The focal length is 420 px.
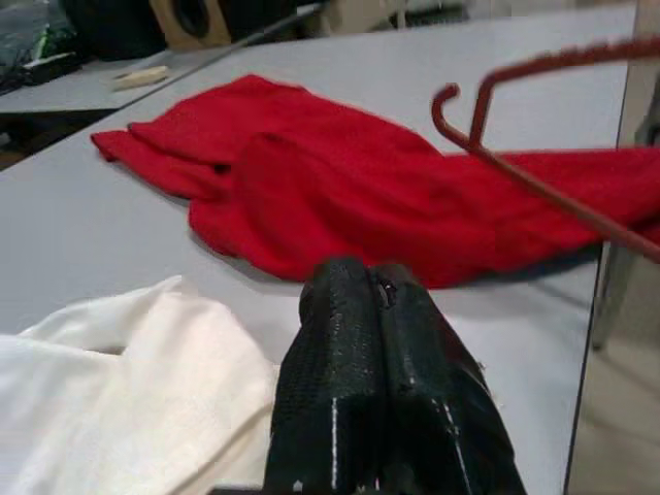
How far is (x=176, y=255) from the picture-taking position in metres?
0.32

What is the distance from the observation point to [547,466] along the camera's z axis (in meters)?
0.15

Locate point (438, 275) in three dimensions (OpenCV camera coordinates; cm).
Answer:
(5.7, 1.4, 22.4)

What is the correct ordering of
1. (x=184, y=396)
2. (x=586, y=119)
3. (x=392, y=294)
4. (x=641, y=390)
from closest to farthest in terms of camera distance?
(x=392, y=294)
(x=184, y=396)
(x=586, y=119)
(x=641, y=390)

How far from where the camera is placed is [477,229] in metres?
0.22

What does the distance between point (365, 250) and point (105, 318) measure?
0.443 feet

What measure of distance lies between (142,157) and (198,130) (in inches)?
2.69

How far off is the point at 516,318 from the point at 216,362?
14.3 cm

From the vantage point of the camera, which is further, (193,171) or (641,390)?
(641,390)

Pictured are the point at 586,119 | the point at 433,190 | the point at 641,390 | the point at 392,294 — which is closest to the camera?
the point at 392,294

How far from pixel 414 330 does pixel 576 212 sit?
0.512ft

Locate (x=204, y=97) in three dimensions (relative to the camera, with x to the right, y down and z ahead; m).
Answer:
(-0.167, -0.201, 0.549)

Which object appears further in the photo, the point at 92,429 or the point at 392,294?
the point at 92,429

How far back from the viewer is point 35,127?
892 mm

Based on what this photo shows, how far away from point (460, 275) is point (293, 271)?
0.314 feet

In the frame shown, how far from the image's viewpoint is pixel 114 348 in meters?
0.19

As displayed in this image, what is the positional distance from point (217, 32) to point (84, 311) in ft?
2.90

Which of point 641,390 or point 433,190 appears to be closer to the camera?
point 433,190

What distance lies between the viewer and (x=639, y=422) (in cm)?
83.0

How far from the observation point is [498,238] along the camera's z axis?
0.21 m

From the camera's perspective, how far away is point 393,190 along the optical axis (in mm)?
252

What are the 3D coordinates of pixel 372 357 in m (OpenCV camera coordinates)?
(0.006, 0.016, 0.062)

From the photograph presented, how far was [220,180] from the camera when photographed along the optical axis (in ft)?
1.12
